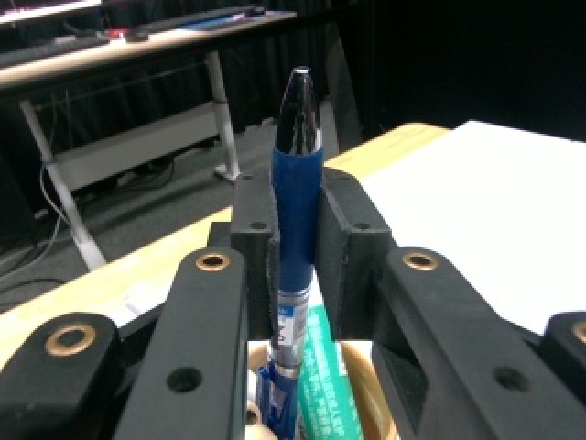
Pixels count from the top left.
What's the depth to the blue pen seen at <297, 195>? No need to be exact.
roughly 0.10 m

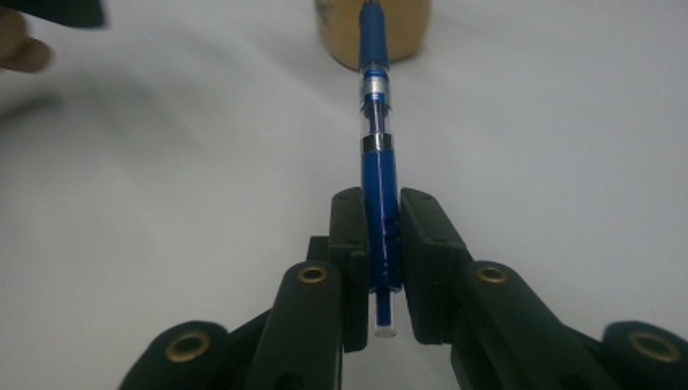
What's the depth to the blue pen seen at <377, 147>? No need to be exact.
roughly 0.10 m

